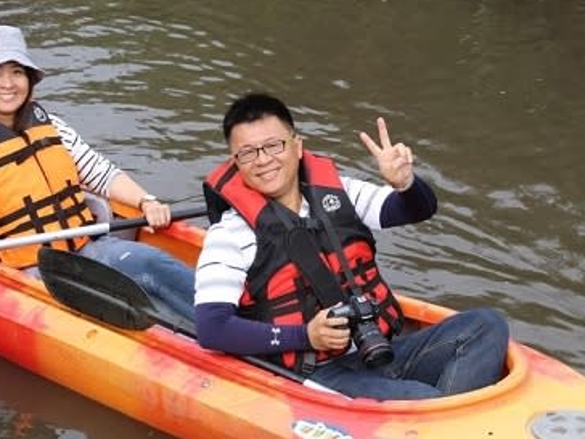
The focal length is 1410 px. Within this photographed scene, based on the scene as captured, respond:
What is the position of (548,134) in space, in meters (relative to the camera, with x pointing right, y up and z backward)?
(1.41, 0.47, -7.77)

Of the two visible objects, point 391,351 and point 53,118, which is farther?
point 53,118

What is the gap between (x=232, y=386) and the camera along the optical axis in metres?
4.89

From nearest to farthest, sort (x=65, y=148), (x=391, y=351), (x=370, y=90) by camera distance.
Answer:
(x=391, y=351), (x=65, y=148), (x=370, y=90)

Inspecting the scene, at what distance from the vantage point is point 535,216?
22.2 ft

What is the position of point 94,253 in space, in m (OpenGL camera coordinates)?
(-0.79, -0.14, -5.63)

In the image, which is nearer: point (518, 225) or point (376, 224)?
point (376, 224)

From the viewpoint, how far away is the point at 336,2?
1018 centimetres

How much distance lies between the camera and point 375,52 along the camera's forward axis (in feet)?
30.1

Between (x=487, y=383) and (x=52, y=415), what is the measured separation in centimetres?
170

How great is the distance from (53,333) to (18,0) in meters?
5.28

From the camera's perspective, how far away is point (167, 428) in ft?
16.7

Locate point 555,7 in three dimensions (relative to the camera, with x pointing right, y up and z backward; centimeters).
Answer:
(184, 148, -997)

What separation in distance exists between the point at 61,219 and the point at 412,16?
4.74m

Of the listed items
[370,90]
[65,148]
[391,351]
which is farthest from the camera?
[370,90]

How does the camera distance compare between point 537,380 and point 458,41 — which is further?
point 458,41

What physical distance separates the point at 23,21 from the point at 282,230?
18.0 feet

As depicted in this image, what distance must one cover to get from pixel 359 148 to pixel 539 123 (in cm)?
108

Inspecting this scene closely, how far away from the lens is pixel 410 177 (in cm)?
466

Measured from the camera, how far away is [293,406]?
4.73m

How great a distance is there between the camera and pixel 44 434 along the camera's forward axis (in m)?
5.21

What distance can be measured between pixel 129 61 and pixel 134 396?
413 centimetres

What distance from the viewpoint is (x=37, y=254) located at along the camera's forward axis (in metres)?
5.53
